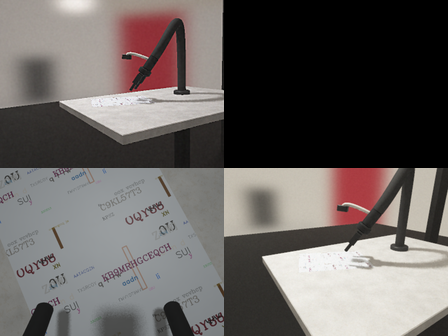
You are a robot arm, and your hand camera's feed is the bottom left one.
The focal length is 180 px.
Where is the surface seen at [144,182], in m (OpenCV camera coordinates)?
(0.039, -0.084, 0.212)

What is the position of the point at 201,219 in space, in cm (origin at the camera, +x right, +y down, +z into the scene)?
(10.5, -3.8, 20.4)

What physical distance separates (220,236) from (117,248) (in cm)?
12.0

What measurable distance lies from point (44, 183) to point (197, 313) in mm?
236

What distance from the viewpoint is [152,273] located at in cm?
20.0

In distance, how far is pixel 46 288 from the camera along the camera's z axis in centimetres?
20.4

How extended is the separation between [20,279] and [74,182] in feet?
0.435

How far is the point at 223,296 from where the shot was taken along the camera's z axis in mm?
194

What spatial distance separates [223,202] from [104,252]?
0.496 feet

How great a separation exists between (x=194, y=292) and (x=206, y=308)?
0.83 inches

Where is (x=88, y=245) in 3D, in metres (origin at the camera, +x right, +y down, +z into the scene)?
(-0.028, -0.008, 0.207)

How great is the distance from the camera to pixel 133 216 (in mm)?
208

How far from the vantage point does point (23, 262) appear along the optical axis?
208mm

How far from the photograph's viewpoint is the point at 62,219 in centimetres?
21.2

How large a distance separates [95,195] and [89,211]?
0.022m

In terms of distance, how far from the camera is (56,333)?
0.650 ft

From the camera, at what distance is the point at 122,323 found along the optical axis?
0.196 meters

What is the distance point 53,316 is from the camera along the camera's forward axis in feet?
0.657
